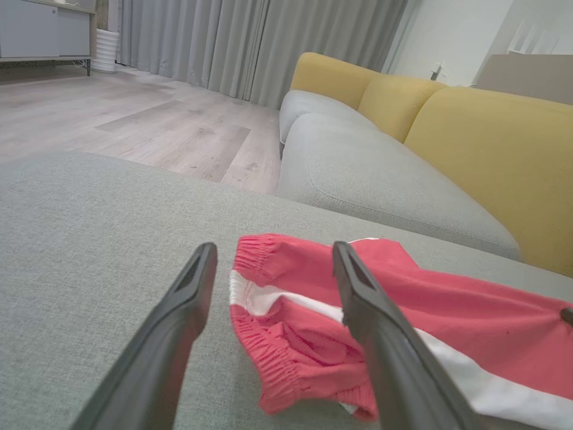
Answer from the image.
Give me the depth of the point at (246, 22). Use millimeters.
3165 mm
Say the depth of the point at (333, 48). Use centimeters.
330.2 cm
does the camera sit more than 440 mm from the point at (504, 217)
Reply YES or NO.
YES
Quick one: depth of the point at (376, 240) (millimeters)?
333 mm
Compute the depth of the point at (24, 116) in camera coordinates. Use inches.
53.0 in
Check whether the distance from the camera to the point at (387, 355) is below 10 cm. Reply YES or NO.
YES
